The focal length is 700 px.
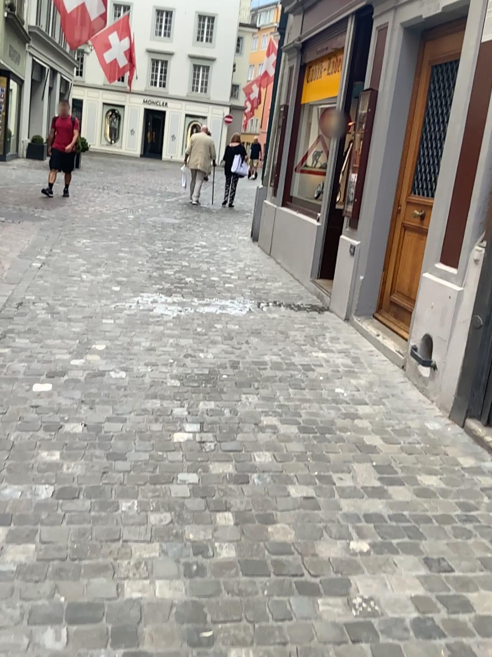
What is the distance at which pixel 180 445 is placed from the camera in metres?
3.24

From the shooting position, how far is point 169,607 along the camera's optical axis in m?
2.14

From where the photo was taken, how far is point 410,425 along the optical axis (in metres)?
3.75

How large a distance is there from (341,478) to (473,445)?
0.88 meters

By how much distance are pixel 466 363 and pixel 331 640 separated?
202 centimetres

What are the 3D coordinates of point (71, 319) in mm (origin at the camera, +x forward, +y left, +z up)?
(4958, 1232, 60)

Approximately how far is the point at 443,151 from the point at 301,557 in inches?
104

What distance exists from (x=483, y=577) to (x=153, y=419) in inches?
67.3

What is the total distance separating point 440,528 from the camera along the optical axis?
2.73 meters

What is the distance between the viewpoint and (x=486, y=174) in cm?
364

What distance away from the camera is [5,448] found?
3.05 metres

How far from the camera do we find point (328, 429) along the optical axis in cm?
359

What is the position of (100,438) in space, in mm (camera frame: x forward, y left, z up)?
(3222, 661, -501)

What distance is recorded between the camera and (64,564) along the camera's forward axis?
2297mm

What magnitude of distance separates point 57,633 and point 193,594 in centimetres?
42

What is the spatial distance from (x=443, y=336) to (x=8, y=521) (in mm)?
2526

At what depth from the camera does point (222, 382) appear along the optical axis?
4.10 m

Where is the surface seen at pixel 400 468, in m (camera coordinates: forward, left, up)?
(3.22, -0.71, -0.64)
